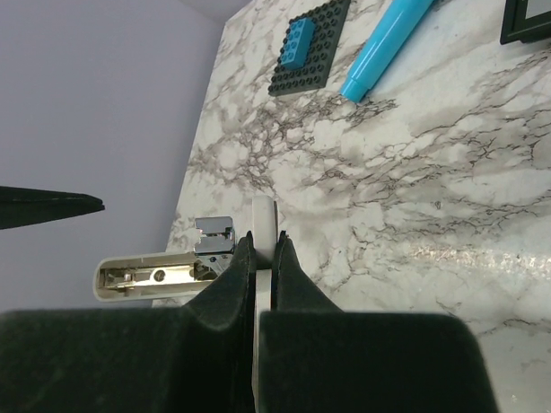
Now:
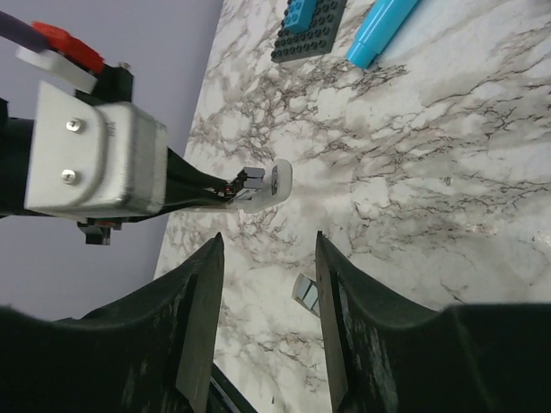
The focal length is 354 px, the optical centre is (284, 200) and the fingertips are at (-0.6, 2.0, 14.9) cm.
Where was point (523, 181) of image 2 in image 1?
[506, 204]
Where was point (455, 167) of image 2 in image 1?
[444, 192]
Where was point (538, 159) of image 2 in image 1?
[518, 184]
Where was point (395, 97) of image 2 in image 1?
[386, 128]
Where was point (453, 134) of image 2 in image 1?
[441, 162]
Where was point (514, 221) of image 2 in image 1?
[500, 240]
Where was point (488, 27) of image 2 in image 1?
[467, 67]
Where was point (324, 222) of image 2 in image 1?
[323, 246]
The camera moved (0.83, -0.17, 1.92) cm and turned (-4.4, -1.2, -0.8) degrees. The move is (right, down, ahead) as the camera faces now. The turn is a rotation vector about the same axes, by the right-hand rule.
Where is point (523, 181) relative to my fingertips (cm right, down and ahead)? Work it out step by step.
Same point in image 1: (506, 204)
Lens distortion: small
Without the rotation = (506, 204) rotated by (4.4, 1.2, 0.8) degrees = (517, 180)
Disparity in x = 517 − 523 = -6 px, too small to triangulate
Depth ≈ 22.9 cm
Right of the camera ≈ 15.7 cm
Down from the camera ≈ -1.2 cm
Offset = (right, down, depth) − fingertips = (15.7, -1.2, 22.9) − (-0.6, 2.0, 14.9) = (16.3, -3.2, 8.0) cm
If I closed now, would that point be between the fingertips? no
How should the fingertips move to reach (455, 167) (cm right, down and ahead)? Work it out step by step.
Same point in image 1: (444, 192)
Lens distortion: small
Without the rotation = (444, 192) rotated by (4.4, 1.2, 0.8) degrees = (454, 167)
Disparity in x = 454 − 455 = -1 px, too small to triangulate
Depth ≈ 26.9 cm
Right of the camera = (x − centre x) × depth / focal length = (455 − 284) × 26.9 / 354 = 13.0 cm
Down from the camera = (y − centre y) × depth / focal length = (167 − 200) × 26.9 / 354 = -2.5 cm
Offset = (right, down, depth) − fingertips = (13.0, -2.5, 26.9) − (-0.6, 2.0, 14.9) = (13.6, -4.5, 12.0) cm
If I closed now, would that point be between the fingertips? no
